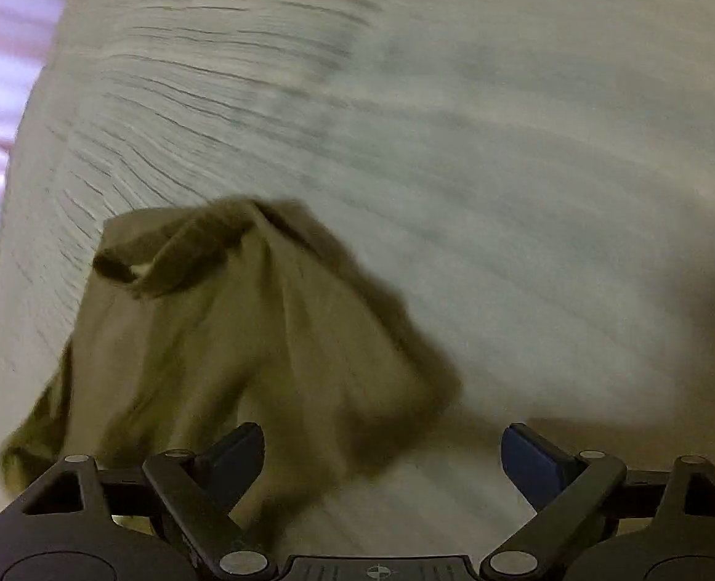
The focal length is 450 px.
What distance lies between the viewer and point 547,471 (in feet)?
0.317

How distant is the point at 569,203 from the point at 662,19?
4.40 inches

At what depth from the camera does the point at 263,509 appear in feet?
0.785

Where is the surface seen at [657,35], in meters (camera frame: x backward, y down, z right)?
(-0.156, -0.124, 0.140)

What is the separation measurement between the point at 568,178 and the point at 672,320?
77 millimetres

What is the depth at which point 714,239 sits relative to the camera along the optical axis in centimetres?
14.2

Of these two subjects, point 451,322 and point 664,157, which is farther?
point 451,322

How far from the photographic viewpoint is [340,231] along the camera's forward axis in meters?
0.259

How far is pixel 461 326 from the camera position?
21.2cm

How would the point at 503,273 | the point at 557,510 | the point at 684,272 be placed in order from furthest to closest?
the point at 503,273 > the point at 684,272 > the point at 557,510

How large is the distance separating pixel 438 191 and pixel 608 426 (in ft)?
0.457

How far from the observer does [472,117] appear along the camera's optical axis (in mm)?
216

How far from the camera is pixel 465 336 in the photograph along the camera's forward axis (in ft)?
0.690

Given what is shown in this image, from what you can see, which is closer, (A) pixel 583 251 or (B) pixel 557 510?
(B) pixel 557 510

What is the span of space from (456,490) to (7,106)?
5.704 ft

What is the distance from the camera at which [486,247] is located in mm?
208

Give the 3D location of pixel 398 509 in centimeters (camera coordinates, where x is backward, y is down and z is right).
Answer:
(-21.4, 11.2, 2.1)

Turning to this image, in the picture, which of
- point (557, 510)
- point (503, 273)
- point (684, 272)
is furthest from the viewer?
point (503, 273)

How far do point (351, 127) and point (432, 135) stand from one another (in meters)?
0.057

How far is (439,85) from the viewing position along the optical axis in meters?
0.230

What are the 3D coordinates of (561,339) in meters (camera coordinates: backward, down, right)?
(-0.183, 0.020, 0.088)

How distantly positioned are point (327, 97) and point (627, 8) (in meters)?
0.191

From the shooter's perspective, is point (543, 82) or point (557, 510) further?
point (543, 82)
